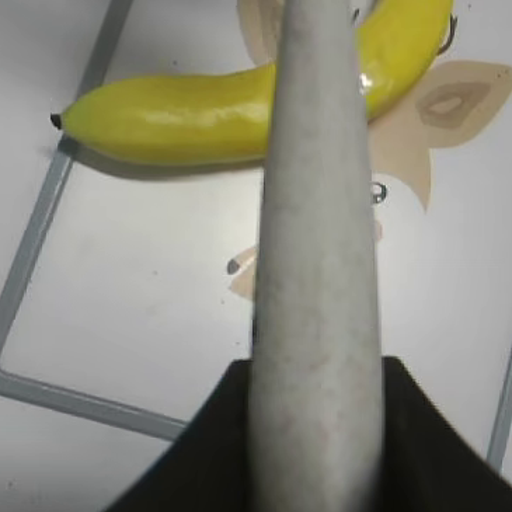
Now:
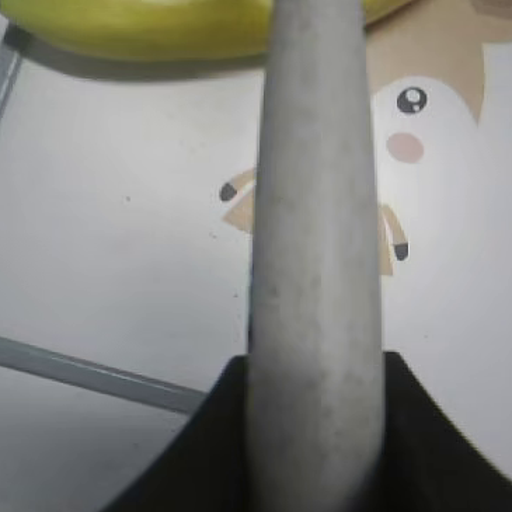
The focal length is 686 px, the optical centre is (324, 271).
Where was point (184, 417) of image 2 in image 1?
hidden
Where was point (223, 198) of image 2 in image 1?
[229, 272]
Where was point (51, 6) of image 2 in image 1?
[105, 128]
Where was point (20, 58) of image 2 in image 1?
[71, 161]
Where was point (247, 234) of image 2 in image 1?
[248, 301]
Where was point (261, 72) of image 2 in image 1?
[261, 169]
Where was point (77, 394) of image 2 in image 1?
[112, 429]
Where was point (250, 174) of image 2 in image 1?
[251, 251]
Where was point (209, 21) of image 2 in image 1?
[224, 139]
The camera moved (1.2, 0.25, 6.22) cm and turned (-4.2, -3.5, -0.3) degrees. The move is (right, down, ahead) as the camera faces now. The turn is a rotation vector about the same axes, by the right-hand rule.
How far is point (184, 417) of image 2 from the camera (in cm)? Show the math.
Same point in image 1: hidden, so can't triangulate
Depth ≈ 23.0 cm
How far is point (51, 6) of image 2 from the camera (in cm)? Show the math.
Same point in image 1: (105, 128)
Lens distortion: small
With the camera's turn undone = (105, 128) rotated by (4.2, 3.5, 0.3) degrees = (148, 77)
Disparity in x = 148 - 51 = 97 px
Pixels from centre = 148 - 324 = -176 px
Depth = (focal length · move right - pixels from centre · move ahead) / disparity = (686 · 1.2 - (-176) · 6.22) / 97 = (823.2 - (-1094.72)) / 97 = 1917.92 / 97 = 19.8 cm
